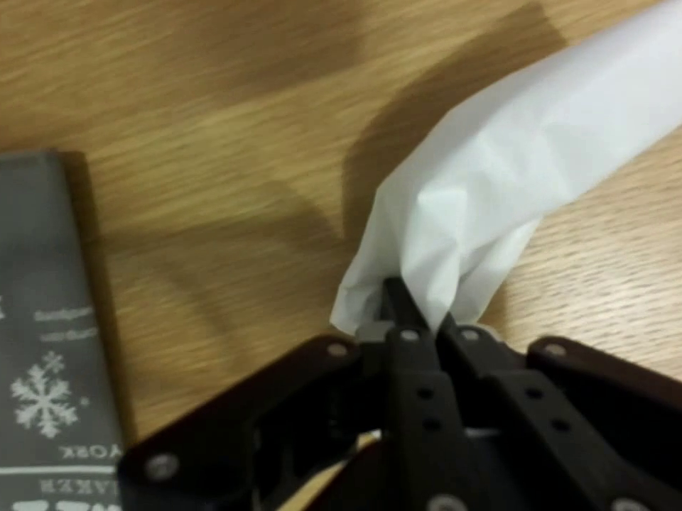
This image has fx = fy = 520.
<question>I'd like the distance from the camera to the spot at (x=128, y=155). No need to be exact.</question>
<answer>Approx. 0.17m.</answer>
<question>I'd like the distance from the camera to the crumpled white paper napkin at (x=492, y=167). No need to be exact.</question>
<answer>Approx. 0.13m.</answer>
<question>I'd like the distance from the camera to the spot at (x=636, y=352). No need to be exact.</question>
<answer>Approx. 0.18m.</answer>
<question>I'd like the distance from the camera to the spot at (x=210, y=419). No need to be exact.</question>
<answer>Approx. 0.10m.</answer>
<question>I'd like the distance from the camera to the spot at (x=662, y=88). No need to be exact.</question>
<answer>Approx. 0.13m.</answer>
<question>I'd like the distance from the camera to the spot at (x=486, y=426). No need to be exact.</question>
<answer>Approx. 0.11m.</answer>
